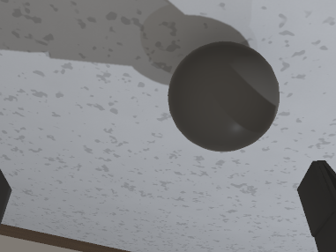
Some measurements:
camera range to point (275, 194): 27.6 centimeters
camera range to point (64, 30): 15.3 centimeters
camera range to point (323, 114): 18.4 centimeters
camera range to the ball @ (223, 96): 12.2 centimeters
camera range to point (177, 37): 14.9 centimeters
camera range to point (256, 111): 12.5 centimeters
